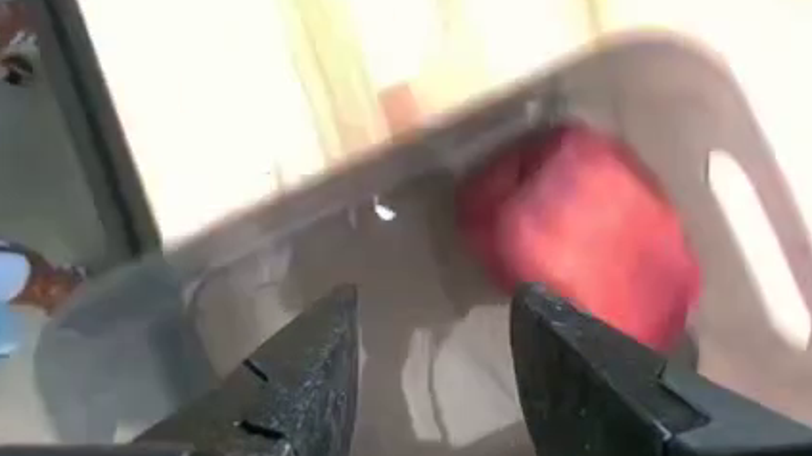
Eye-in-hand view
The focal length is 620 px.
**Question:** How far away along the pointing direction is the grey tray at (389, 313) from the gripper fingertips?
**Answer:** 4.5 inches

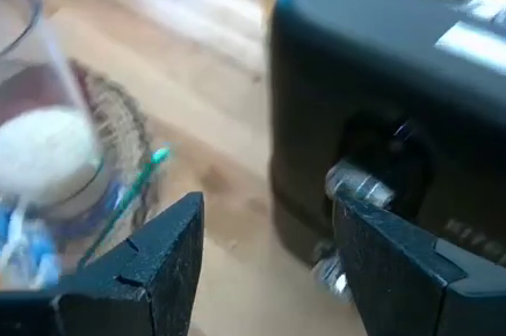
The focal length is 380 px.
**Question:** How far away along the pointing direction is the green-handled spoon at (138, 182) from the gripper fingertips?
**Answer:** 6.3 inches

